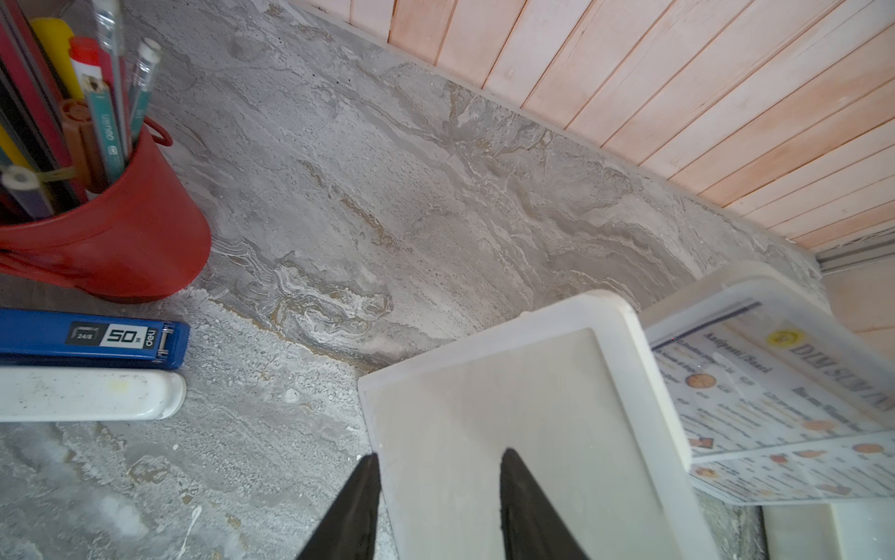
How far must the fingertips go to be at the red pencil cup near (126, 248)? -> It measures 8.0 inches.
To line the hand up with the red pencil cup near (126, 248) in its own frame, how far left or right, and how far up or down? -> It's 6.9 inches left and 1.1 inches up in the gripper's frame.
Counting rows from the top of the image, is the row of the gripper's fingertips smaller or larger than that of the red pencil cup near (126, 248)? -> The row number is larger for the gripper's fingertips.
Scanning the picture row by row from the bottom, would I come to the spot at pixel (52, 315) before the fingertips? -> No.
